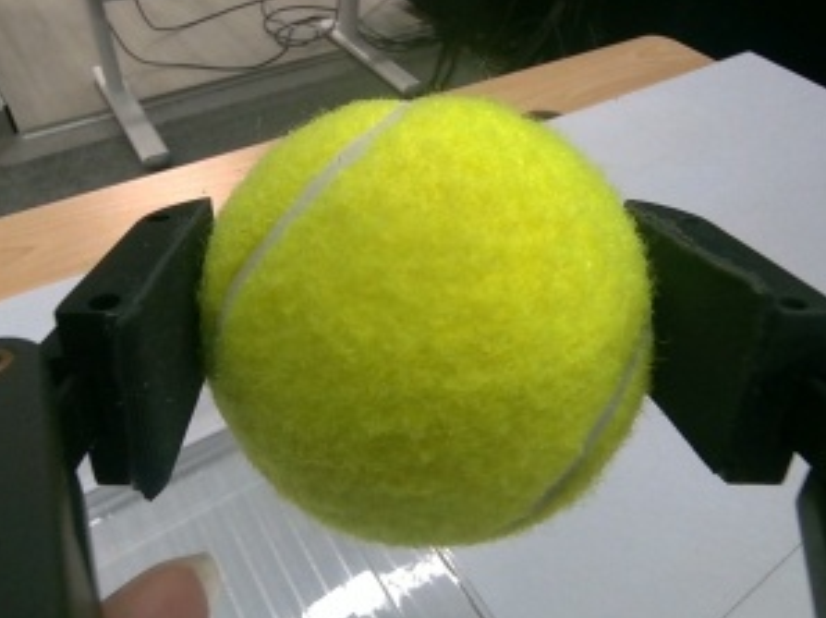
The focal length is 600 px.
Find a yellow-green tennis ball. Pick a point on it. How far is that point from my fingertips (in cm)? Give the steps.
Where the fingertips would meet: pixel (403, 268), depth ≈ 10.8 cm
Yellow-green tennis ball: pixel (428, 286), depth ≈ 7.7 cm
Forward = object depth - fingertip depth = 7.7 - 10.8 = -3.1 cm
Right of the fingertips ≈ 0.2 cm
Down from the fingertips ≈ 0.4 cm
Distance = √(forward² + right² + down²) = √((-3.1)² + 0.2² + 0.4²) = 3.1 cm
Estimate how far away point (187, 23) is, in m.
2.12
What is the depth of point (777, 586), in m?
0.24
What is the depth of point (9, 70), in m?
1.78
